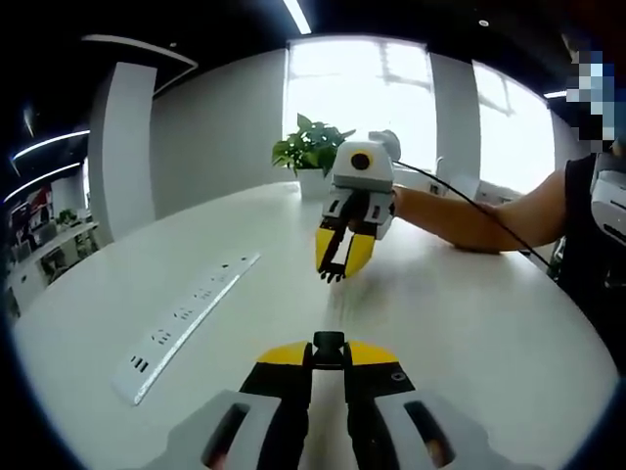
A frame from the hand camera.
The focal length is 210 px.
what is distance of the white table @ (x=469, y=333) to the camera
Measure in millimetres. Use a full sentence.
The camera sees the white table @ (x=469, y=333) at a depth of 163 mm.
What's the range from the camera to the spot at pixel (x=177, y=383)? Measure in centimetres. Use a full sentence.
The spot at pixel (x=177, y=383) is at a depth of 11.2 cm.
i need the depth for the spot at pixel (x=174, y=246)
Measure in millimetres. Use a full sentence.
The spot at pixel (x=174, y=246) sits 383 mm from the camera.
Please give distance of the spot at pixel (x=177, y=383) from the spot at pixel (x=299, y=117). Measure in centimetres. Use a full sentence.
The segment joining the spot at pixel (x=177, y=383) and the spot at pixel (x=299, y=117) has a length of 95.7 cm.
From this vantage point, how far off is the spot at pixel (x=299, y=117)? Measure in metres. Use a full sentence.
The spot at pixel (x=299, y=117) is at a depth of 0.783 m.
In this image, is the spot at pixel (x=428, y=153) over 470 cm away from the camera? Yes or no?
No.
